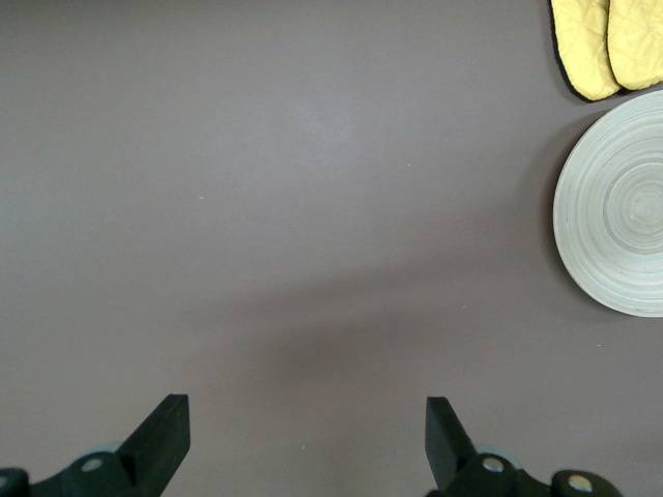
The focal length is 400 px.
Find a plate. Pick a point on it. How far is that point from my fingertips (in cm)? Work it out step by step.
Where the fingertips would meet: pixel (309, 404), depth ≈ 16.4 cm
Plate: pixel (608, 194), depth ≈ 53.4 cm
Ahead = object depth − fingertip depth = 53.4 − 16.4 = 37.0 cm
Right of the fingertips ≈ 37.8 cm
Down from the fingertips ≈ -14.1 cm
Distance = √(ahead² + right² + down²) = √(37.0² + 37.8² + (-14.1)²) = 54.7 cm
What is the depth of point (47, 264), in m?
0.54
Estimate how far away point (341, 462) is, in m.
0.59
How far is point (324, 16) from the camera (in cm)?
50.9
